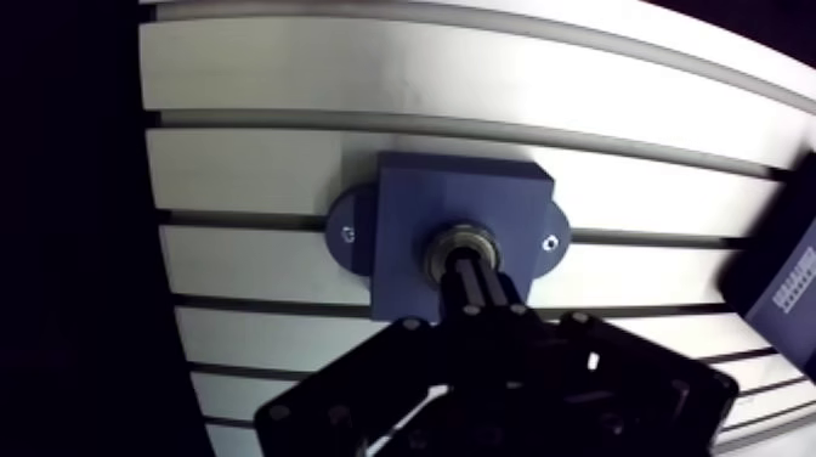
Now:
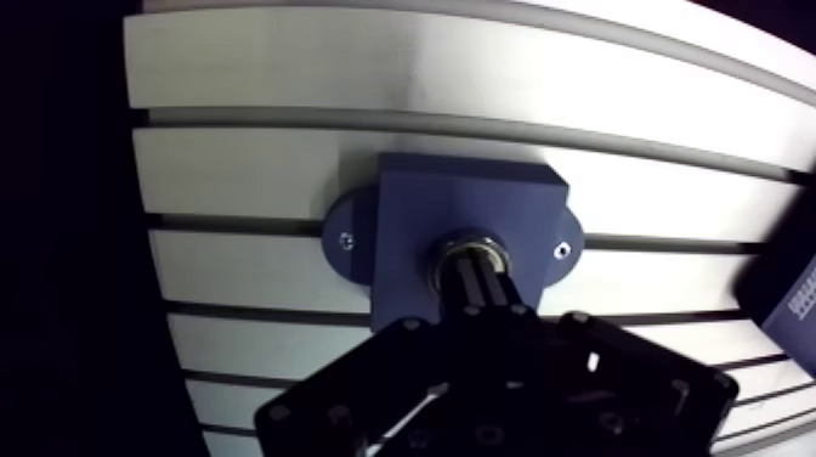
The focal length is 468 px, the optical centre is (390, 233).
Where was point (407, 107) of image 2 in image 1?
[404, 110]
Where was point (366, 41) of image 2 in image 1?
[366, 49]
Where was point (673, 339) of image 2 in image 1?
[659, 332]
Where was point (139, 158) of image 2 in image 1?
[151, 157]
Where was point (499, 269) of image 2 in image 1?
[492, 261]
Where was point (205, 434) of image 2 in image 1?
[209, 427]
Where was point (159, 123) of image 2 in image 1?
[171, 124]
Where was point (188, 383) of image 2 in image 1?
[193, 375]
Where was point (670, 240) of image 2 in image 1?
[655, 235]
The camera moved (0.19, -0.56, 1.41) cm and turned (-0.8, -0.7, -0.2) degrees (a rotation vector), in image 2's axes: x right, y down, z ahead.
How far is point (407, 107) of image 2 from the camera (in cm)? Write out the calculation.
Match in image 1: (404, 110)
Lens distortion: small
Without the rotation = (404, 110) rotated by (0.8, 0.7, 0.2) degrees = (410, 103)
Disparity in y = 103 - 107 = -4 px, too small to triangulate
Depth ≈ 18.3 cm
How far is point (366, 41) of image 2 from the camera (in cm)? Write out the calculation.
Match in image 1: (366, 49)
Lens distortion: too large to triangulate
Depth ≈ 17.0 cm
